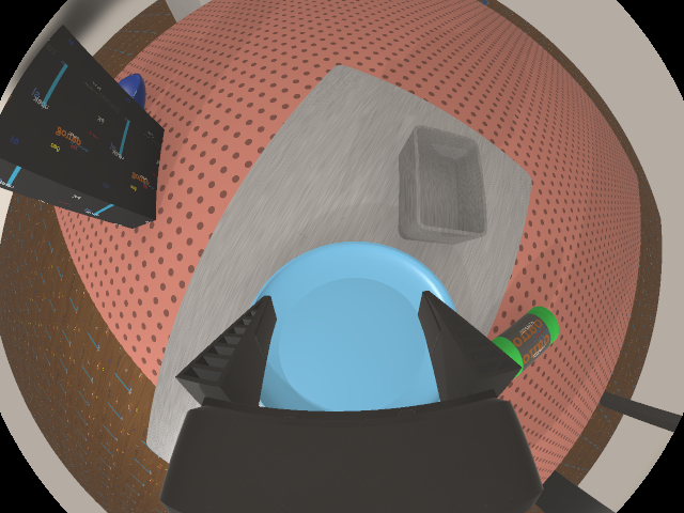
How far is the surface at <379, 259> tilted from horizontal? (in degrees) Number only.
26
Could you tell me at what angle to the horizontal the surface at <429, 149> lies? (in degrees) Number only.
90
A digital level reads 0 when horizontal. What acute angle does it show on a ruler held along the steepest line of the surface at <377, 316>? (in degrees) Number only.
0
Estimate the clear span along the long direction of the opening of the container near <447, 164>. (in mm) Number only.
77
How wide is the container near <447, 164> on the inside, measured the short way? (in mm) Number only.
53
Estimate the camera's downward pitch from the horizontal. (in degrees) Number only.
84
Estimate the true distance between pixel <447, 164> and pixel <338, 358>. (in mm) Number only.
194
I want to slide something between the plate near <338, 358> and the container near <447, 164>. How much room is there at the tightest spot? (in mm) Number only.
14
